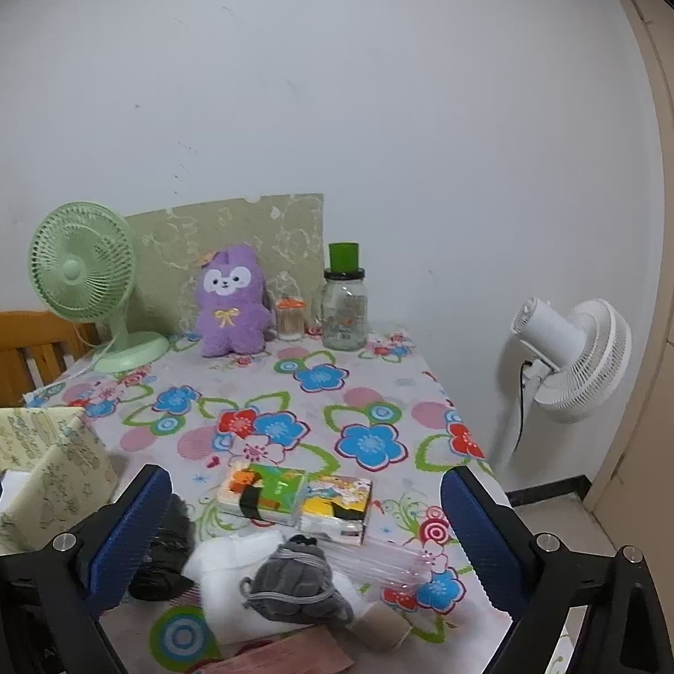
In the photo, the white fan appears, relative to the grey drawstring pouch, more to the right.
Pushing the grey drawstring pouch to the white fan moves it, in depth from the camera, farther
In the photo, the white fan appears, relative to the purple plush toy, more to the right.
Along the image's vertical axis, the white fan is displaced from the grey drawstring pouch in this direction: up.
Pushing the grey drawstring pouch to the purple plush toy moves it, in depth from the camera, farther
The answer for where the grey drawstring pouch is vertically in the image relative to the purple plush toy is down.
